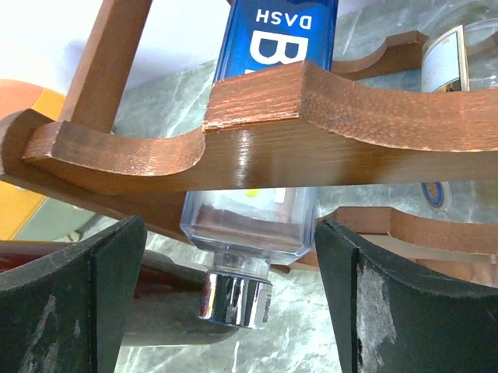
For a two-finger grasp, how wide is the silver cap seen at (235, 303)? -> My estimate is 2.1 centimeters.
How long is it, the silver cap seen at (235, 303)? -> Somewhere around 3.1 centimeters.
distance from camera to the silver cap seen at (235, 303)? -> The silver cap seen at (235, 303) sits about 15.1 centimeters away.
